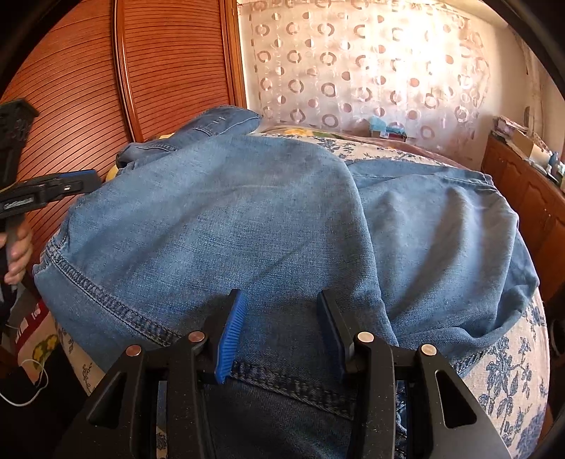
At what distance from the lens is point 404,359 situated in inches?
2.43

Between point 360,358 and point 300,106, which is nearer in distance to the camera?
point 360,358

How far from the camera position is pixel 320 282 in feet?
0.371

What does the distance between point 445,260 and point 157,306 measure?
0.175m

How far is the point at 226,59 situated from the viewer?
3.100 ft

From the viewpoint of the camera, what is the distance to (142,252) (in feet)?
0.424

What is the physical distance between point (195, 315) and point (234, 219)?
0.240ft

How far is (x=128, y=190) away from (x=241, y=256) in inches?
5.41

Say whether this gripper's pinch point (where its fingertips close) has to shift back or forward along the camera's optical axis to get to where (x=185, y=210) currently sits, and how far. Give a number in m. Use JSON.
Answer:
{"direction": "forward", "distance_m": 0.034}

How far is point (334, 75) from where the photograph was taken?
4.877ft

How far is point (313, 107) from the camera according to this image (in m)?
1.786

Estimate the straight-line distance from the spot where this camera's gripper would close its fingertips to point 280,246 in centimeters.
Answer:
3.4

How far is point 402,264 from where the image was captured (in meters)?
0.120

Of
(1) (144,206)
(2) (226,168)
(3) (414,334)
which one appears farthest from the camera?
(2) (226,168)

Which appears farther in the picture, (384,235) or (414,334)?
(384,235)

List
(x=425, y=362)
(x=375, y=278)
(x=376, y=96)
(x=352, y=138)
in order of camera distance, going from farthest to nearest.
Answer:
(x=376, y=96) > (x=352, y=138) > (x=375, y=278) > (x=425, y=362)

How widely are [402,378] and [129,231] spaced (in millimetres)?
194

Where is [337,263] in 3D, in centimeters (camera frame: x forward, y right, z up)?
(12.0, 3.3, -1.2)

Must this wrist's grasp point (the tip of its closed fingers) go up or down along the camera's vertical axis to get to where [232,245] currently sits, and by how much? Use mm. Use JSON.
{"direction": "up", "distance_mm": 34}

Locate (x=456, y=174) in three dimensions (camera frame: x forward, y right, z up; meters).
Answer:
(0.233, 0.259, 0.099)

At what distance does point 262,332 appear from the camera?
0.315ft

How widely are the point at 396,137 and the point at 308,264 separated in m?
1.891

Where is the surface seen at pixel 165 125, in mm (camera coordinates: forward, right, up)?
(804, -516, 530)

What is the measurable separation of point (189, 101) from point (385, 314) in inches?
46.55

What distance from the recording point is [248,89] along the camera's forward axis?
189.3 cm

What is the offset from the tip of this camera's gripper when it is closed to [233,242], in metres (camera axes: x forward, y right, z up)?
(0.007, -0.029, 0.036)

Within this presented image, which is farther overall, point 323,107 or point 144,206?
point 323,107
